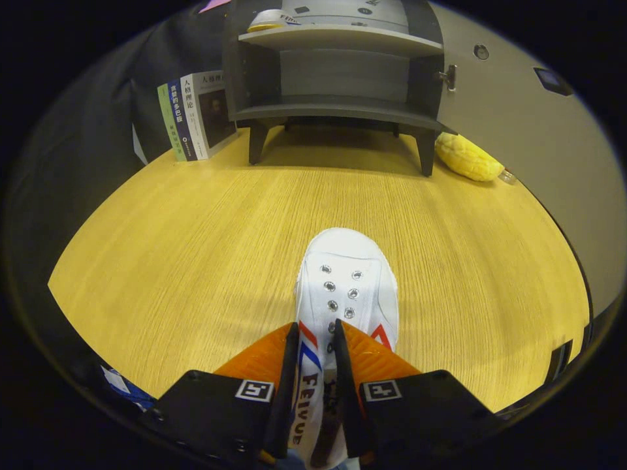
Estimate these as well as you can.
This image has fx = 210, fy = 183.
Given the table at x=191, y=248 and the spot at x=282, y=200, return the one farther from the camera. The spot at x=282, y=200.
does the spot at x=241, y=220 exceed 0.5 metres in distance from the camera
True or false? False.
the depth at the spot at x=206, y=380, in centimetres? ~5.8 centimetres.
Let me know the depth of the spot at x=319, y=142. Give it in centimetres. ~42.3 centimetres.
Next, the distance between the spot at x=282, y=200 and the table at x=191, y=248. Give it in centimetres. ~13.5 centimetres.
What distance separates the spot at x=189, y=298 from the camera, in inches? ~7.0 inches.
